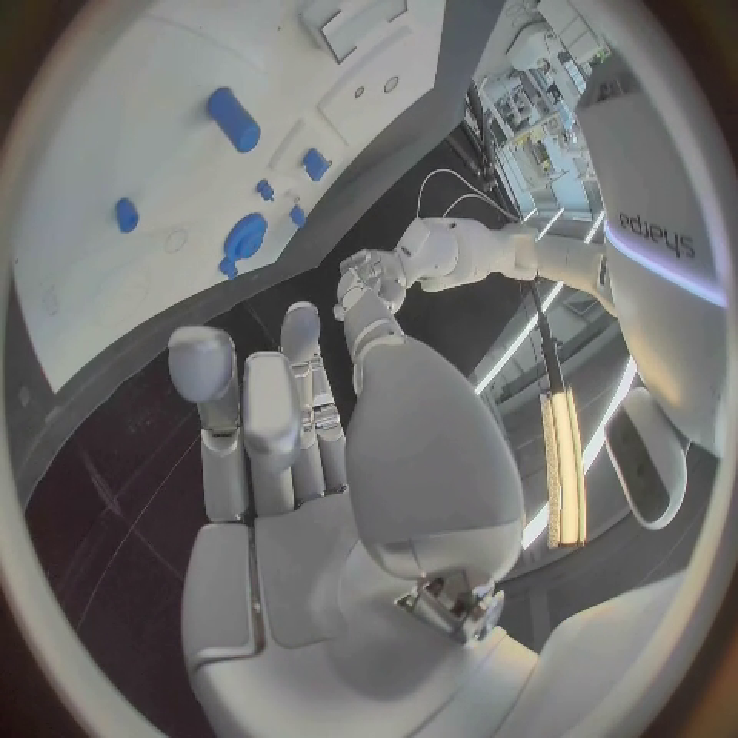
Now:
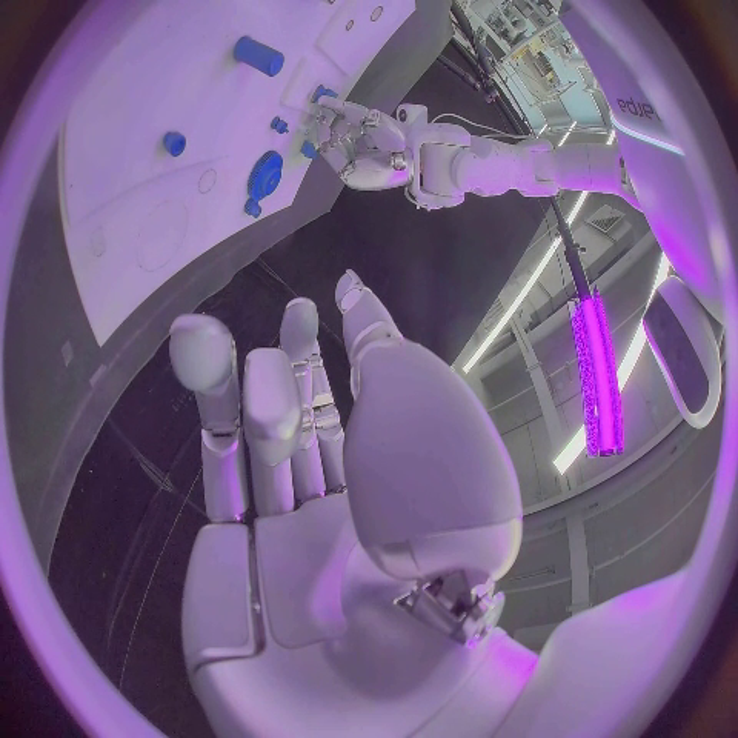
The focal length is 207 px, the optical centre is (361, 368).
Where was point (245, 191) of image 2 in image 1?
[220, 251]
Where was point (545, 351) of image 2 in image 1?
[514, 424]
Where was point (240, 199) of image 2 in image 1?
[215, 258]
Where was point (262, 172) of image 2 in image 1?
[241, 235]
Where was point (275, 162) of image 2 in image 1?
[258, 225]
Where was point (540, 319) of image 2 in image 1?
[511, 392]
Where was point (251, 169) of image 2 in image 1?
[228, 231]
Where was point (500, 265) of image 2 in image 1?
[477, 342]
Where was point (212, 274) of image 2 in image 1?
[181, 324]
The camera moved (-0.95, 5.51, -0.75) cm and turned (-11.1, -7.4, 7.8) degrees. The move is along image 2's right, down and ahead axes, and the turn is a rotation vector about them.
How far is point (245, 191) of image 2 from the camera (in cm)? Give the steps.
Same point in image 1: (220, 251)
Lens distortion: too large to triangulate
Depth ≈ 21.0 cm
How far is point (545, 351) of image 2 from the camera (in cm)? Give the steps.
Same point in image 1: (514, 424)
Lens distortion: too large to triangulate
Depth ≈ 204.9 cm
